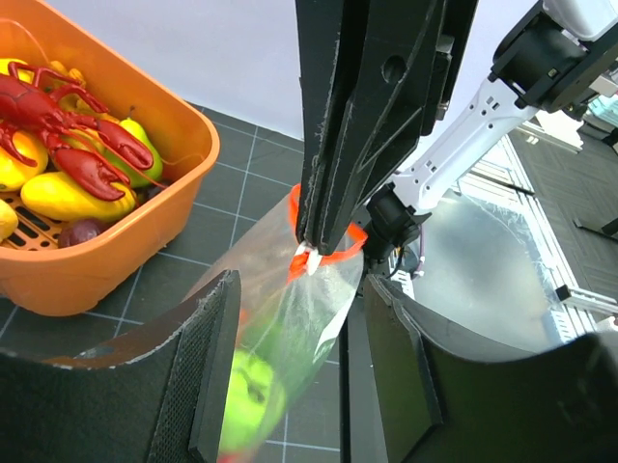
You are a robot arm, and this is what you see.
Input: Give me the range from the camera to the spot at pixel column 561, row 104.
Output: That's 16.5 in.
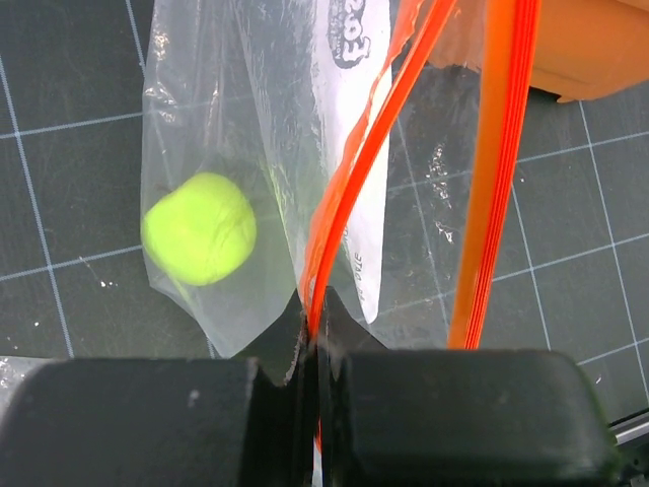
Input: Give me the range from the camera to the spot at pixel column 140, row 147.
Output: That's 12.9 in.
